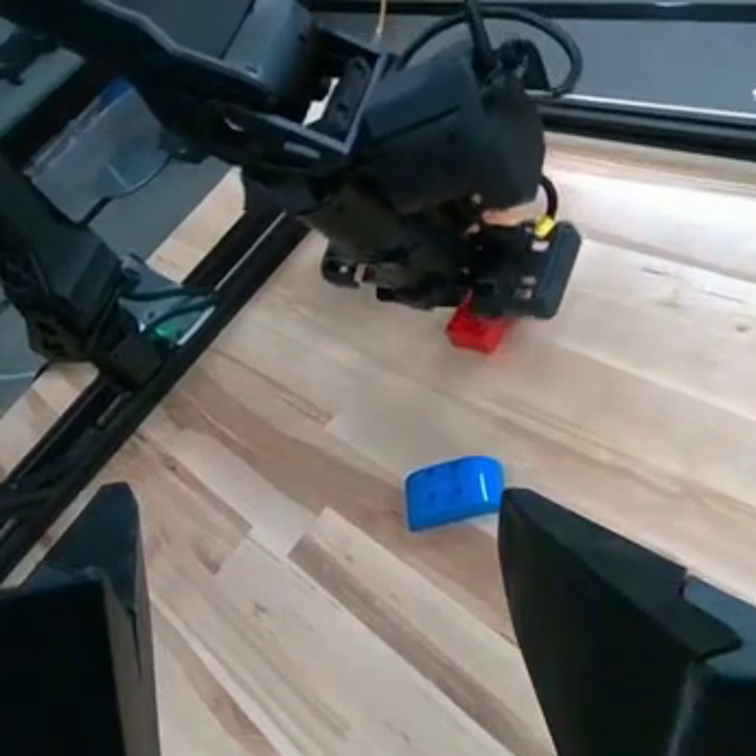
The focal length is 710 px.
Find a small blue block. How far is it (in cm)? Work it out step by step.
Position in the image: (452, 489)
Edges: (407, 503), (502, 479)
Size in the image = √((502 − 407)² + (503 − 479)²) = 98 px
Real size ≈ 6.0 cm
Depth = focal length × real size ÷ size in the image = 710 × 6.0 ÷ 98 = 43.5 cm
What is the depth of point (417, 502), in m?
0.441
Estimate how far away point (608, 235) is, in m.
0.511
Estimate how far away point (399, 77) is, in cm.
33.2
